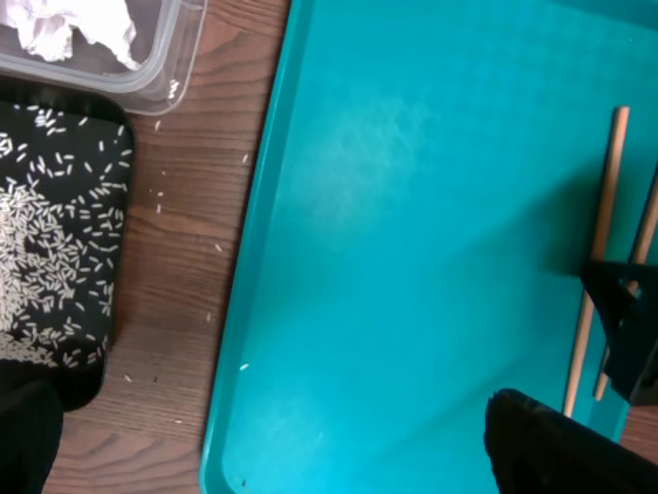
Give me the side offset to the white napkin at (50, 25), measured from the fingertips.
0.123 m to the left
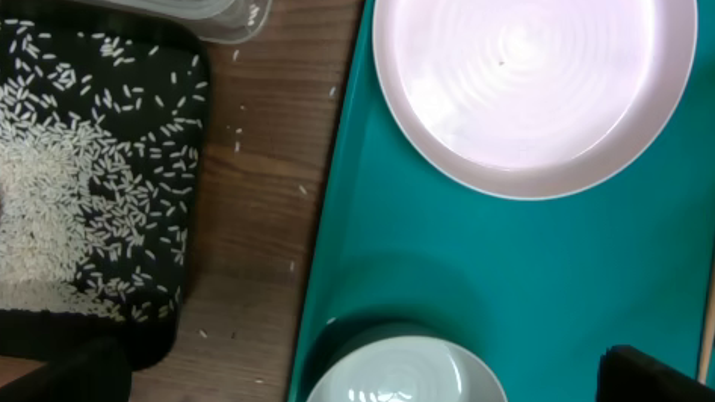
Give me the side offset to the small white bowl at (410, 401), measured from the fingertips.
0.030 m to the right
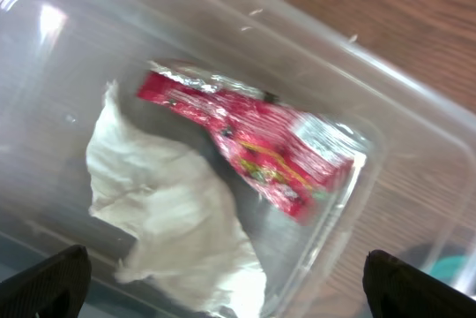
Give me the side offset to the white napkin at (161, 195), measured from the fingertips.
0.040 m to the left
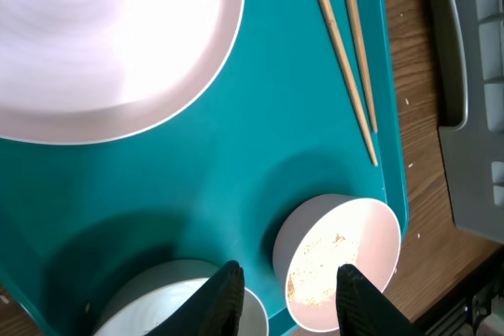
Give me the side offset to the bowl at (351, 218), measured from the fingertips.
0.056 m to the right
